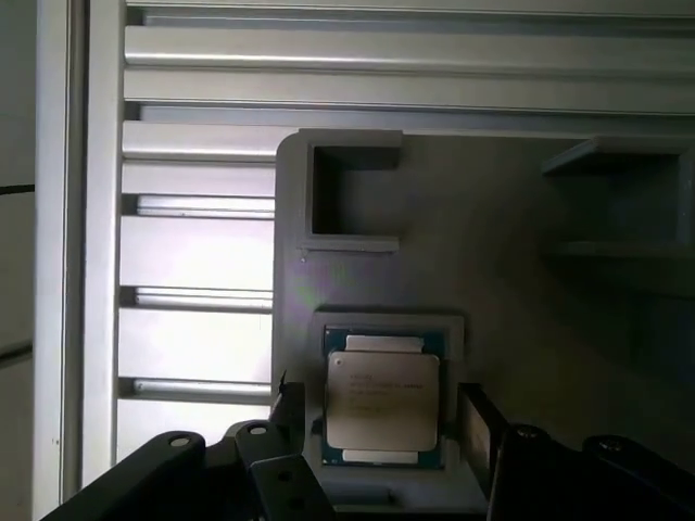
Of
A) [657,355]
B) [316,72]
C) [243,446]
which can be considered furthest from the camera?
[316,72]

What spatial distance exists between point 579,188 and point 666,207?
0.035 m

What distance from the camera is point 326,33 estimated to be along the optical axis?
177mm

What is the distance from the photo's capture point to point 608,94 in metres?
0.176

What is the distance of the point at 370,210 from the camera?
172 millimetres

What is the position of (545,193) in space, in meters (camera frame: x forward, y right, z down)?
(0.171, 0.079, -0.029)

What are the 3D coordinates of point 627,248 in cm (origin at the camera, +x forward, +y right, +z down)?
(13.4, 8.8, -0.6)

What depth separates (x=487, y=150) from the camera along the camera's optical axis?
0.171m

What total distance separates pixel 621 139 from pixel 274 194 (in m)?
0.127

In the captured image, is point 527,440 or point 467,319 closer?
point 527,440

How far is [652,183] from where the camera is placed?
14.6 centimetres

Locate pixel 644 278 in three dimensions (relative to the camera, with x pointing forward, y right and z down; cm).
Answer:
(17.1, 11.9, 0.5)

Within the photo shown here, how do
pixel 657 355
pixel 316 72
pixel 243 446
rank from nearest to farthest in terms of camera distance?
pixel 243 446 < pixel 657 355 < pixel 316 72

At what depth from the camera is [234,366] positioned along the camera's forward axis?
0.183 metres

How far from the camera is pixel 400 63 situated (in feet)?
0.583

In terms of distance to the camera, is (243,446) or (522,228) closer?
(243,446)

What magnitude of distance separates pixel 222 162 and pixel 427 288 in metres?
0.100

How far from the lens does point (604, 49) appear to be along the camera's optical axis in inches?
6.91

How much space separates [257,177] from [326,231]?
3.9 centimetres

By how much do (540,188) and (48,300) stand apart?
211mm

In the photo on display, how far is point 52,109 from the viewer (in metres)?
0.180

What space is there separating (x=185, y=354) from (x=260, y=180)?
0.081m
